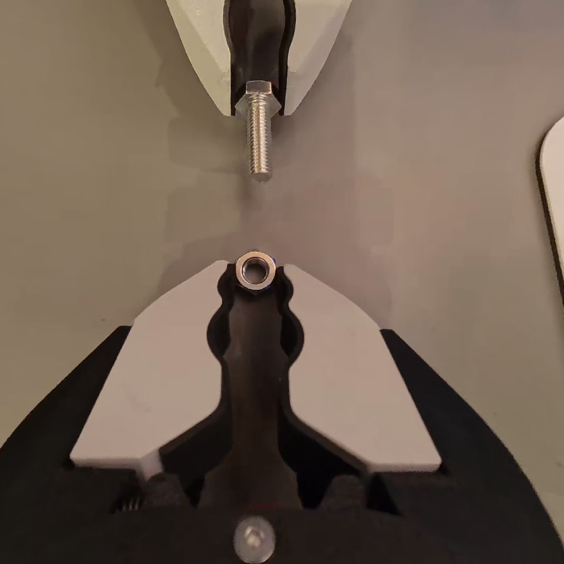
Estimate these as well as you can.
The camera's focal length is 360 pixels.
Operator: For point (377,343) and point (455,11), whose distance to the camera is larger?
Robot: Point (455,11).
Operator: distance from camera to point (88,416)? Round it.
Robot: 7 centimeters.
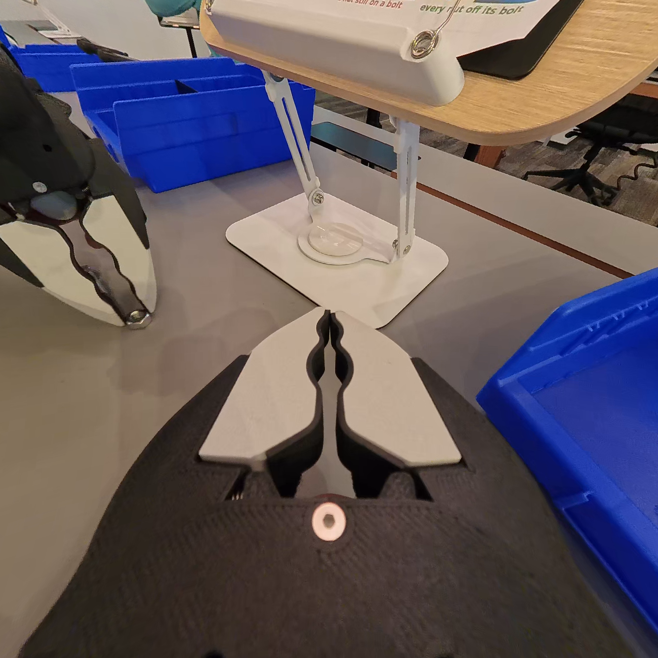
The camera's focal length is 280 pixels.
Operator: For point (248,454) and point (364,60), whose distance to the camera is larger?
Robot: Point (364,60).
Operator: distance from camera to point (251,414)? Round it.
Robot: 8 centimeters.
